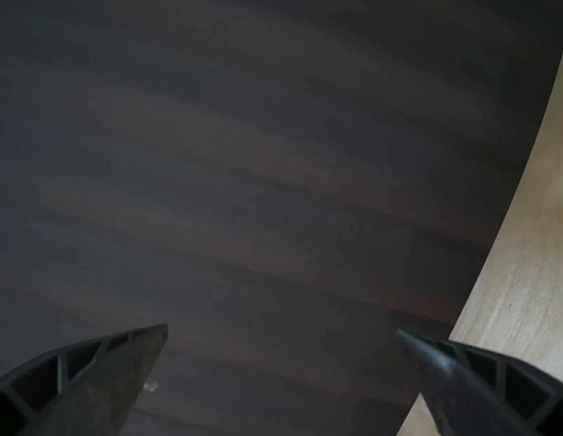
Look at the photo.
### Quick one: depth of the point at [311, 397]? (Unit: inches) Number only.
33.9

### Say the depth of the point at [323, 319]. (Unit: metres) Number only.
0.817

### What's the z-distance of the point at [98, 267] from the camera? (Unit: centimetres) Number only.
77.0

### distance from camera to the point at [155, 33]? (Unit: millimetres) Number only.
674

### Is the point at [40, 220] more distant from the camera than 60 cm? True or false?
true

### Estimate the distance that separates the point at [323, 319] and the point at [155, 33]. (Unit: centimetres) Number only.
73.1

